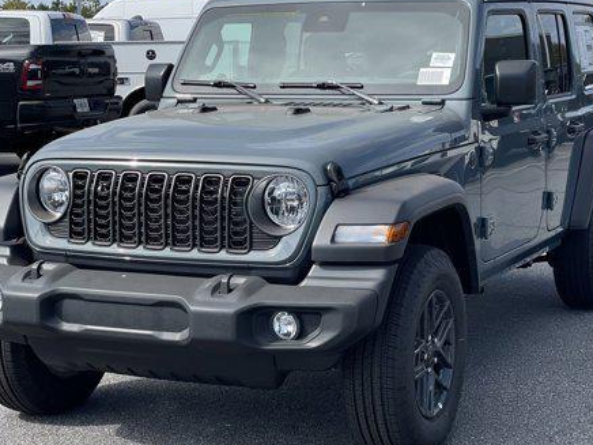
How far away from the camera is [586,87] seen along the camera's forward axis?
7623 mm

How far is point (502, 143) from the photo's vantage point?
239 inches

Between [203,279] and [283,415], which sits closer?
[203,279]

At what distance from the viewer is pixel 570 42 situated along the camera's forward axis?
291 inches

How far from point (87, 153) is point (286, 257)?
0.96 meters

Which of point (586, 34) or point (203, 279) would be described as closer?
point (203, 279)

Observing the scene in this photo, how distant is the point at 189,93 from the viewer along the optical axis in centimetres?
622

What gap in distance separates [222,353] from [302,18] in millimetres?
2247

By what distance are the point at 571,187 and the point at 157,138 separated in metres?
3.20

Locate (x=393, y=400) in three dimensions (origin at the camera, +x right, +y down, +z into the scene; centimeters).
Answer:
(36, 66, 461)

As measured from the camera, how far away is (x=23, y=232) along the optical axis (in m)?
5.05

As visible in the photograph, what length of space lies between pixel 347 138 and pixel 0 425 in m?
2.01

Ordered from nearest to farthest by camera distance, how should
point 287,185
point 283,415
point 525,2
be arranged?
point 287,185 < point 283,415 < point 525,2

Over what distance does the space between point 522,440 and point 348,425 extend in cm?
85

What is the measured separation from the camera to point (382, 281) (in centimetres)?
443

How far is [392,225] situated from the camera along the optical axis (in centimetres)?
448

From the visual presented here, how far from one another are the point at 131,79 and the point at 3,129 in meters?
4.25

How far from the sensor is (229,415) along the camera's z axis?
5.56 metres

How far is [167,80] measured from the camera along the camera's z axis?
645 centimetres

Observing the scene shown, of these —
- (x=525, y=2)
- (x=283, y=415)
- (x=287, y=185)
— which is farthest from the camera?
(x=525, y=2)

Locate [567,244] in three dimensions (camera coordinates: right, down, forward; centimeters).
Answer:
(162, 13, 741)

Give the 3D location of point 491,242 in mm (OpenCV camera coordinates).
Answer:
(930, 97, 5927)

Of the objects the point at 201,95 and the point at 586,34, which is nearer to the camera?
the point at 201,95
